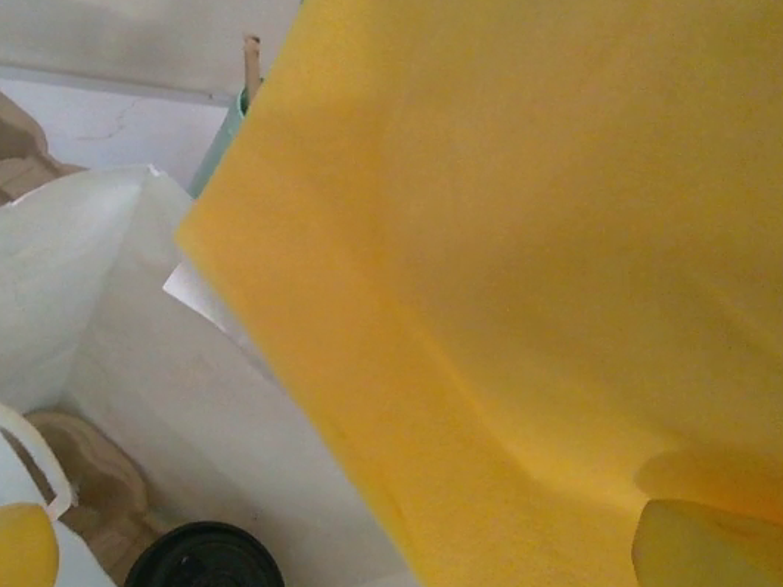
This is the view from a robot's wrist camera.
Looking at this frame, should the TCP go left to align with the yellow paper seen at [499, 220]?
No.
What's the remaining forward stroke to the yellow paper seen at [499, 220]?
Roughly 0.037 m.
